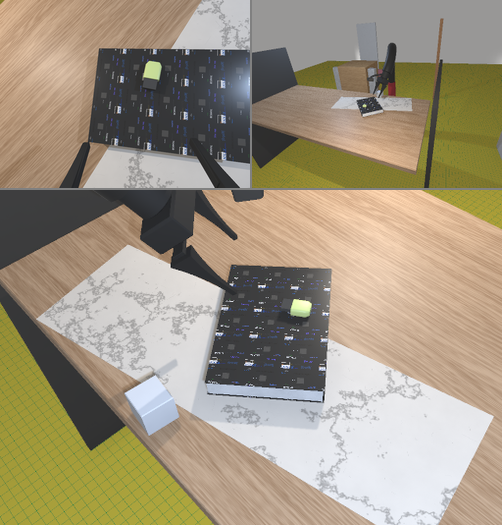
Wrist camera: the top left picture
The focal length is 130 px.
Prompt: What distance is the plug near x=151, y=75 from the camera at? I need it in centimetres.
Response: 20.0cm

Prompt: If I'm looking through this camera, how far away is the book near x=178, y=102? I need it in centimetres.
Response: 20.2cm

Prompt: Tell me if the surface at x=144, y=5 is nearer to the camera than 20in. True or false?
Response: True

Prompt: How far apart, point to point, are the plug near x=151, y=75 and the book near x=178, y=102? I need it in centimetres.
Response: 6.1cm

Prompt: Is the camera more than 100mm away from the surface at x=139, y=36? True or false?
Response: True

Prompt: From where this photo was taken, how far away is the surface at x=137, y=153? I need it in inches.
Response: 8.9in

